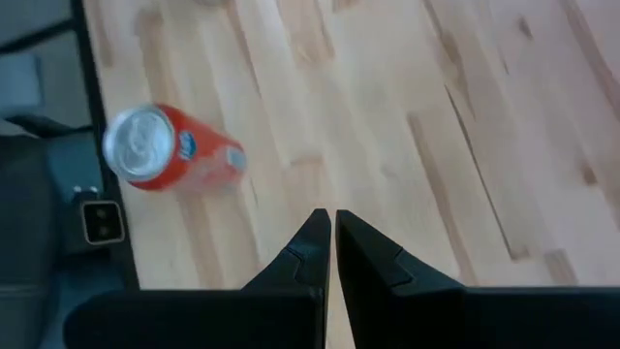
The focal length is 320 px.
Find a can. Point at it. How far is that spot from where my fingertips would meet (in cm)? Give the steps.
Where the fingertips would meet: pixel (338, 225), depth ≈ 10.9 cm
Can: pixel (167, 153), depth ≈ 21.3 cm
Ahead = object depth − fingertip depth = 21.3 − 10.9 = 10.4 cm
Right of the fingertips ≈ -10.6 cm
Down from the fingertips ≈ -3.1 cm
Distance = √(ahead² + right² + down²) = √(10.4² + (-10.6)² + (-3.1)²) = 15.2 cm
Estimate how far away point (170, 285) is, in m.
0.330
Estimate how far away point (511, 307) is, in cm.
3.5
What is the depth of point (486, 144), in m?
0.286
